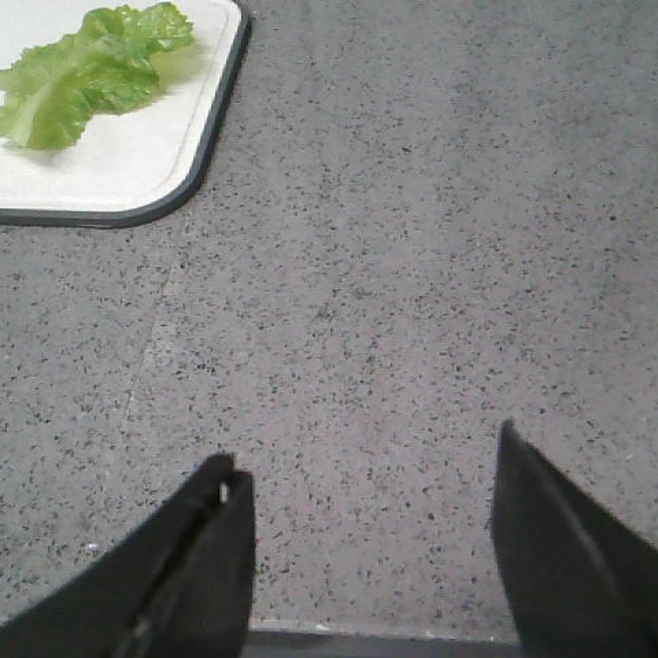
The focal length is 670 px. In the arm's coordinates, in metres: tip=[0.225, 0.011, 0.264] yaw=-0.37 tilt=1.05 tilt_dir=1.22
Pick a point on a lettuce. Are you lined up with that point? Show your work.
Lettuce: at (96, 69)
Where the gripper would land if lowered vertically: below the picture
Error right in the picture ≈ -0.172 m
Error up in the picture ≈ 0.343 m
Picture right, in the arm's axes = (cos(yaw), sin(yaw)) = (cos(-0.37), sin(-0.37)) = (0.932, -0.362)
Picture up, in the arm's axes = (-sin(yaw), cos(yaw)) = (0.362, 0.932)
Move = error right * picture right + error up * picture up = -0.172 * (0.932, -0.362) + 0.343 * (0.362, 0.932) = (-0.036, 0.382) m
Target = tip + move = (0.225, 0.011) + (-0.036, 0.382) = (0.189, 0.393) m
Distance to move = sqrt((-0.036)^2 + 0.382^2) = 0.384 m
Lined up (within 0.02 m)? 0.384 >= 0.02, so no
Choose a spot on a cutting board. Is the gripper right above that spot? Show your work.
Cutting board: at (136, 163)
Where the gripper would land if lowered vertically: below the picture
Error right in the picture ≈ -0.138 m
Error up in the picture ≈ 0.271 m
Picture right, in the arm's axes = (cos(yaw), sin(yaw)) = (cos(-0.37), sin(-0.37)) = (0.932, -0.362)
Picture up, in the arm's axes = (-sin(yaw), cos(yaw)) = (0.362, 0.932)
Move = error right * picture right + error up * picture up = -0.138 * (0.932, -0.362) + 0.271 * (0.362, 0.932) = (-0.031, 0.303) m
Target = tip + move = (0.225, 0.011) + (-0.031, 0.303) = (0.194, 0.314) m
Distance to move = sqrt((-0.031)^2 + 0.303^2) = 0.305 m
Lined up (within 0.02 m)? 0.305 >= 0.02, so no
